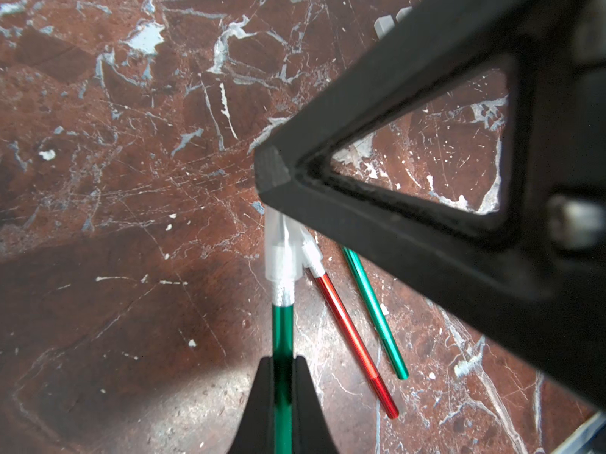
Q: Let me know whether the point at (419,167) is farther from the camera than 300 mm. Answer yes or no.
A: no
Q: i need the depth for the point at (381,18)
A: about 186 mm
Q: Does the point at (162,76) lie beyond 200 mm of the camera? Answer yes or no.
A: no
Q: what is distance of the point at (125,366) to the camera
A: about 120 mm
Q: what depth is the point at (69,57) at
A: about 121 mm
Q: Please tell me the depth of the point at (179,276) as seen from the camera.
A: about 131 mm
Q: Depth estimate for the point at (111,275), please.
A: about 121 mm
